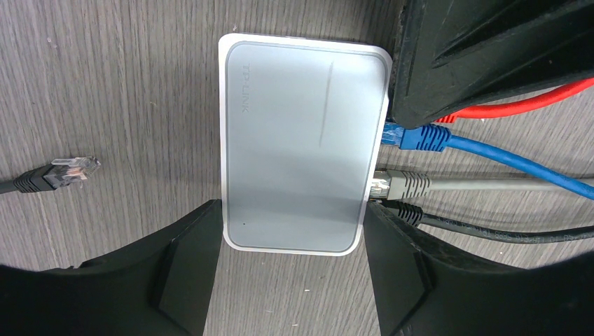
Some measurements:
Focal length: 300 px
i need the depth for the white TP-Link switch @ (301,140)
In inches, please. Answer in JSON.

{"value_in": 5.1}

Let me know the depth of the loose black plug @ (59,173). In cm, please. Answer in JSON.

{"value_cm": 14.0}

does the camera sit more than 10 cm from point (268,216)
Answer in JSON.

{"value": true}

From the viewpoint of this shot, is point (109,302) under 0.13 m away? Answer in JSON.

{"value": true}

